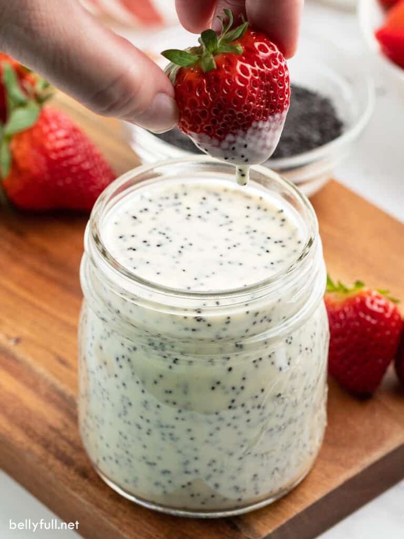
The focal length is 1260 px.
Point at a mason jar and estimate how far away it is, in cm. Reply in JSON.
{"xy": [202, 363], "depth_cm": 37.0}
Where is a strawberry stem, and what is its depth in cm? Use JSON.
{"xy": [208, 48], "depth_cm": 35.0}
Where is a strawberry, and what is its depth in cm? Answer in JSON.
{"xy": [231, 93], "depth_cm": 34.8}
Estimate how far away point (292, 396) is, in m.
0.392
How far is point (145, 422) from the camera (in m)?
0.386
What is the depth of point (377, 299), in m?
0.442
